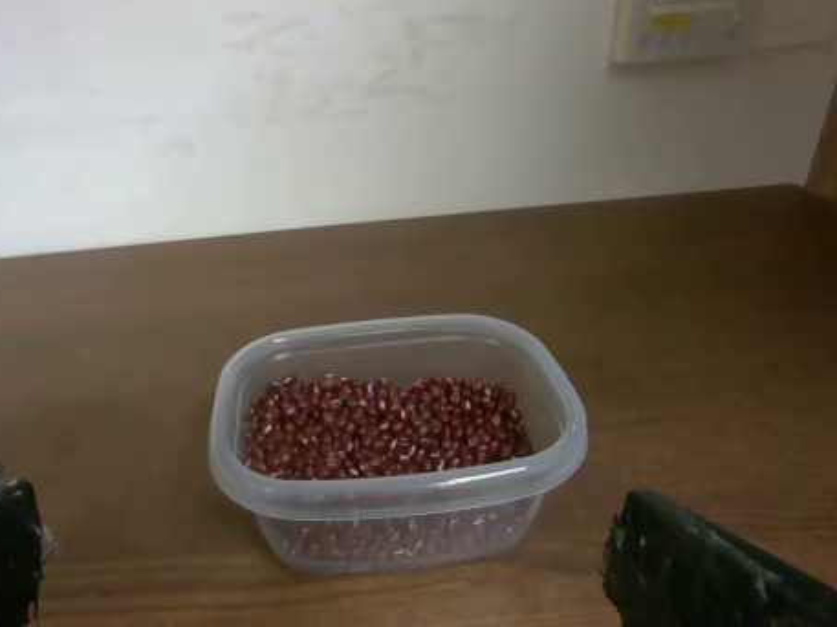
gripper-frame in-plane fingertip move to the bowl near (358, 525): right: 0.4 inches and down: 4.4 inches
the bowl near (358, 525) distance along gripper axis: 4.2 inches
